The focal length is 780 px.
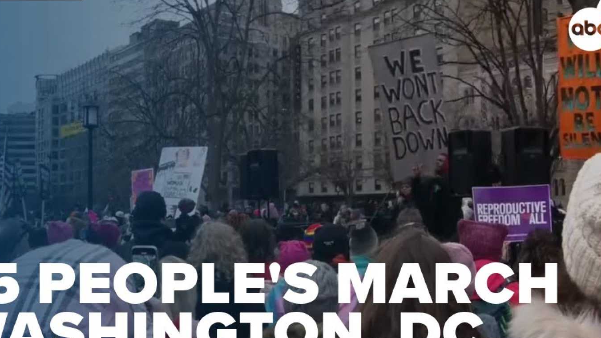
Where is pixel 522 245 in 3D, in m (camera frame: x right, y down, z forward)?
(1.34, 0.46, 4.73)

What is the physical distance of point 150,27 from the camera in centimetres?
2581

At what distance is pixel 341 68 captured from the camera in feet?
261

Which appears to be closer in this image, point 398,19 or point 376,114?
point 398,19

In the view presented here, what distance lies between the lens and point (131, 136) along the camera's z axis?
32464 millimetres

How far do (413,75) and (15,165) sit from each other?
11904 mm

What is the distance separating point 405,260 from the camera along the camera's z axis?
2.86 metres

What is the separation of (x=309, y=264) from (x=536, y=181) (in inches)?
248

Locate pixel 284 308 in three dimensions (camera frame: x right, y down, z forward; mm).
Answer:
(-72, 615, 3410)

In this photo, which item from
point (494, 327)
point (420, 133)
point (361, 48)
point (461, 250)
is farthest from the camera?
point (361, 48)

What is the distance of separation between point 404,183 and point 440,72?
1545mm

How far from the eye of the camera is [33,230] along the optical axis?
8.22m

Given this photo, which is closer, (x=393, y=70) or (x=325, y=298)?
(x=325, y=298)

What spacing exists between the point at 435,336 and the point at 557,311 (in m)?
1.21

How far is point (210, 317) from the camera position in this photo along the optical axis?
4312mm

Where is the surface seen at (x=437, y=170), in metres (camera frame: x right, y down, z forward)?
(1.87, 0.02, 10.72)

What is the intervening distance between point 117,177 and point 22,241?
1659 inches

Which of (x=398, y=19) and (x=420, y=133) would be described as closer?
(x=420, y=133)

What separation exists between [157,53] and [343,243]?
27138 millimetres

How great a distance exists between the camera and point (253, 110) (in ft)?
94.1

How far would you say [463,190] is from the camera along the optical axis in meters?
9.27

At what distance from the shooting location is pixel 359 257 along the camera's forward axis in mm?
5650

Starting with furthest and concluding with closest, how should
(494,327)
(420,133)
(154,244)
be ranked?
(420,133) > (154,244) > (494,327)
